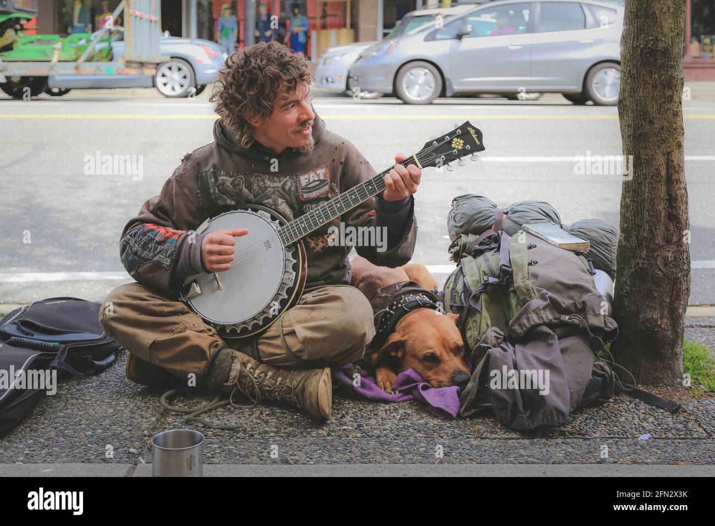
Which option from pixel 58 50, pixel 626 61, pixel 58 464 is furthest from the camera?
pixel 58 50

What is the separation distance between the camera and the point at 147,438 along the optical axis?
2.94 meters

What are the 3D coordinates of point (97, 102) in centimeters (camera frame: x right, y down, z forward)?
(-393, -243, 1251)

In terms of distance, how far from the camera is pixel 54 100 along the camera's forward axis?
1229 cm

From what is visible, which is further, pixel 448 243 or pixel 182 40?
pixel 182 40

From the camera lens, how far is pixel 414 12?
553 inches

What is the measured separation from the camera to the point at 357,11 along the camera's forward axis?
19.9m

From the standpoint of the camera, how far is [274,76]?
3.08 metres

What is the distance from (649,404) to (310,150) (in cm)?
165

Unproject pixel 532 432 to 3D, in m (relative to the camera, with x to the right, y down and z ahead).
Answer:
(0.62, 0.60, 2.95)

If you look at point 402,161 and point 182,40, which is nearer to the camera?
point 402,161

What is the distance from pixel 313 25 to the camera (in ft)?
64.8

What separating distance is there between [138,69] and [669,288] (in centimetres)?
1109

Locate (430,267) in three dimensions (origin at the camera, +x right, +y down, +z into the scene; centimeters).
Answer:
(48, 3, 537)

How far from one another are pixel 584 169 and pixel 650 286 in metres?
4.79

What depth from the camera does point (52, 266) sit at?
213 inches

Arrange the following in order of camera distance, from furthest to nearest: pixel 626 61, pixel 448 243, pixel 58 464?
pixel 448 243
pixel 626 61
pixel 58 464

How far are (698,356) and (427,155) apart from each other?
1.55 metres

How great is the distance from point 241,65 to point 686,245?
6.12 feet

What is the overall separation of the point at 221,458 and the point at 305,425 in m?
0.39

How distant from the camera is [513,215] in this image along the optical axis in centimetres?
388

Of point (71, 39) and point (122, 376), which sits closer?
point (122, 376)

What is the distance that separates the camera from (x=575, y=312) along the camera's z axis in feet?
10.5
